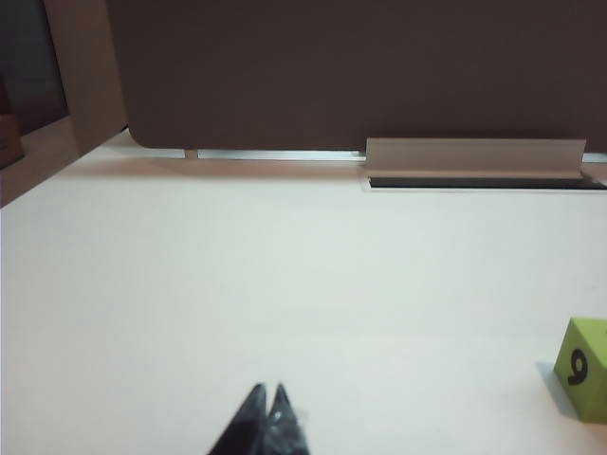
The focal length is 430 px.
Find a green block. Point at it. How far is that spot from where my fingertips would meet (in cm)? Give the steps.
Where the fingertips would meet: pixel (269, 401), depth: about 9.5 cm
Green block: pixel (585, 366), depth: about 28.4 cm
Forward = object depth - fingertip depth = 28.4 - 9.5 = 18.9 cm
Right of the fingertips: about 18.9 cm
Down from the fingertips: about 5.3 cm
Total distance = sqrt(forward^2 + right^2 + down^2) = sqrt(18.9^2 + 18.9^2 + 5.3^2) = 27.2 cm
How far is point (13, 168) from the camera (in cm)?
294.5
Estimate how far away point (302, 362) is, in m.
0.334
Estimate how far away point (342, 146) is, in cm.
78.3
